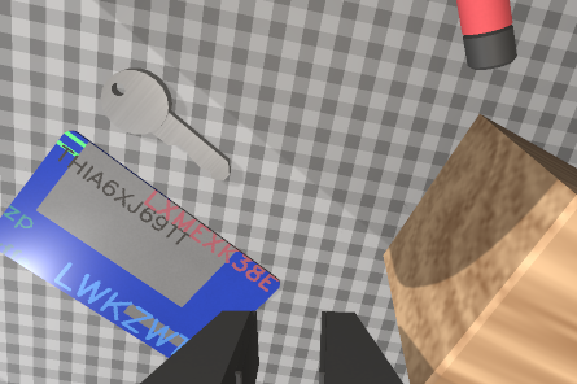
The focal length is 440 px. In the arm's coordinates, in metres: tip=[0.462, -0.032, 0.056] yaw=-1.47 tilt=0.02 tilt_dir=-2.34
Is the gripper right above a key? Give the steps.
Key: at (157, 117)
Where the gripper would land: (299, 242)
Error right in the picture ≈ -0.042 m
Error up in the picture ≈ 0.045 m
Picture right, in the arm's axes = (cos(yaw), sin(yaw)) = (cos(-1.47), sin(-1.47)) = (0.101, -0.995)
Picture up, in the arm's axes = (-sin(yaw), cos(yaw)) = (0.995, 0.101)
Move = error right * picture right + error up * picture up = -0.042 * (0.101, -0.995) + 0.045 * (0.995, 0.101) = (0.041, 0.046) m
Target = tip + move = (0.462, -0.032) + (0.041, 0.046) = (0.503, 0.014) m
Distance to move = sqrt(0.041^2 + 0.046^2) = 0.062 m
Lined up (within 0.02 m)? 0.062 >= 0.02, so no
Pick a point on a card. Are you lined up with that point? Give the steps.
Card: at (126, 248)
Where the gripper would land: (299, 242)
Error right in the picture ≈ -0.059 m
Error up in the picture ≈ -0.002 m
Picture right, in the arm's axes = (cos(yaw), sin(yaw)) = (cos(-1.47), sin(-1.47)) = (0.101, -0.995)
Picture up, in the arm's axes = (-sin(yaw), cos(yaw)) = (0.995, 0.101)
Move = error right * picture right + error up * picture up = -0.059 * (0.101, -0.995) + (-0.002) * (0.995, 0.101) = (-0.008, 0.059) m
Target = tip + move = (0.462, -0.032) + (-0.008, 0.059) = (0.454, 0.027) m
Distance to move = sqrt((-0.008)^2 + 0.059^2) = 0.060 m
Lined up (within 0.02 m)? 0.060 >= 0.02, so no
